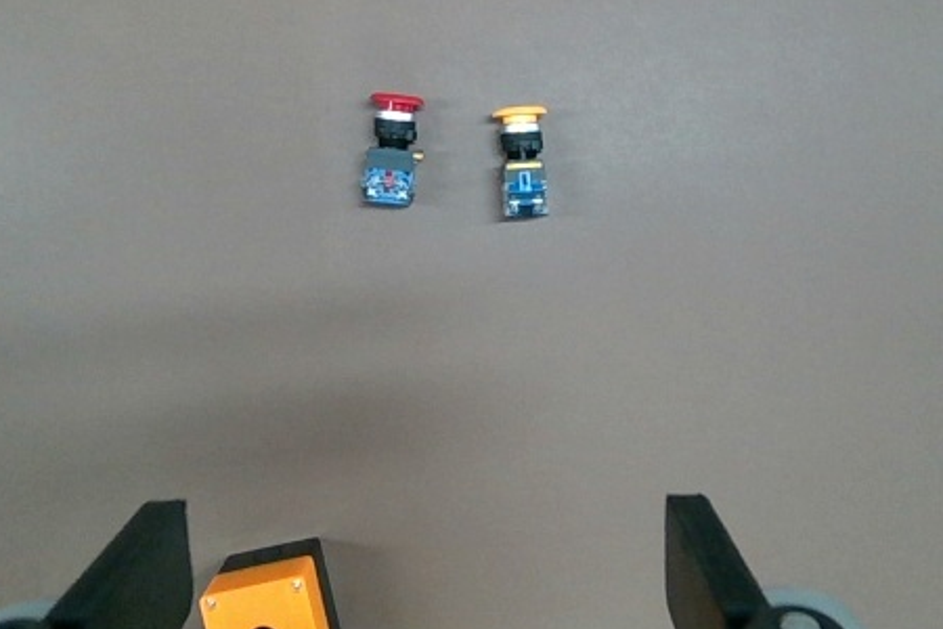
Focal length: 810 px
[INFO] the red-capped button at (390, 152) ahead of fingertips along the gripper's pointing direction: 40.9 cm
[INFO] shift to point the gripper at the red-capped button at (390, 152): 4.8 cm left and 5.8 cm up
